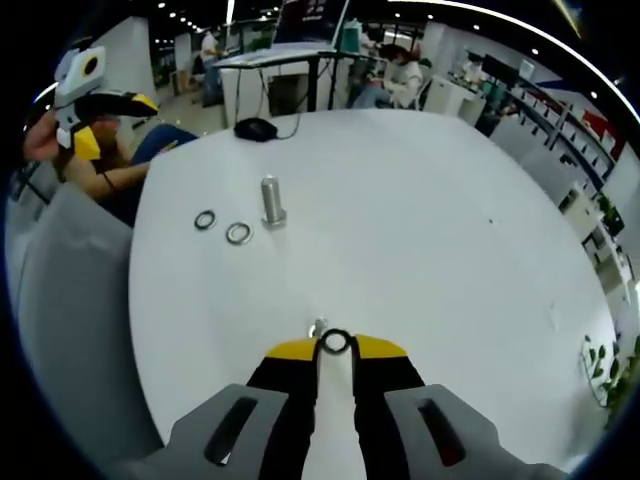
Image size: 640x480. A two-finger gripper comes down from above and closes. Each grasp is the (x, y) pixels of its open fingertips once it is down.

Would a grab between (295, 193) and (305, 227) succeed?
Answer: No

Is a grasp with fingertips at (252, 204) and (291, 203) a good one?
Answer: Yes

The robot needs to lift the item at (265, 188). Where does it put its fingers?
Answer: [[256, 200], [288, 202]]

